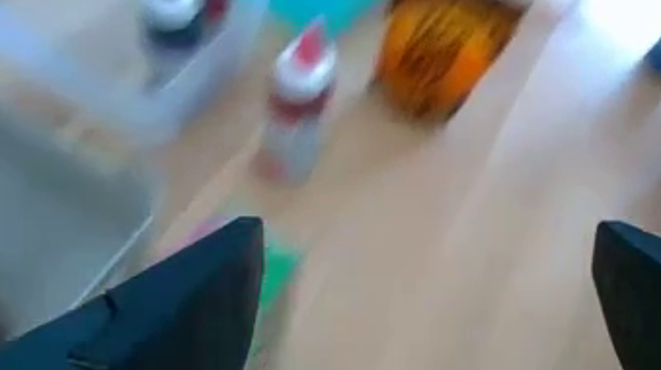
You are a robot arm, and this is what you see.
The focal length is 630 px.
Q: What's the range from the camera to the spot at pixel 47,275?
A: roughly 0.344 m
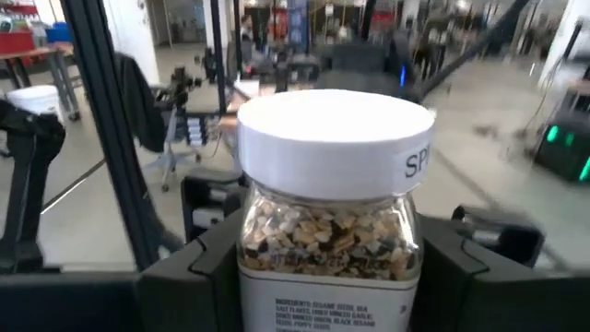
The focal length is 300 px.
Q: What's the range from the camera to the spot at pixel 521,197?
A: roughly 2.590 m
